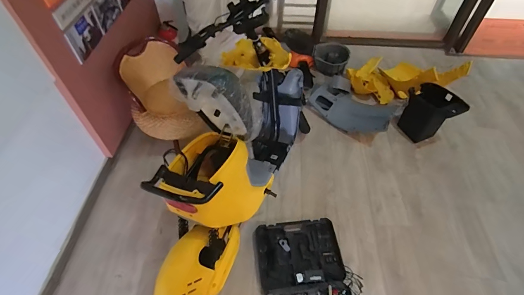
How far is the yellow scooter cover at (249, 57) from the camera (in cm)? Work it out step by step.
Opposite edges: (221, 53), (291, 60)
True size ≈ 32.6 cm
Size in the image = √((291 − 221)² + (60 − 53)²) = 70 px
Focal length ≈ 300 px
Depth = focal length × true size ÷ size in the image = 300 × 32.6 ÷ 70 = 139.7 cm
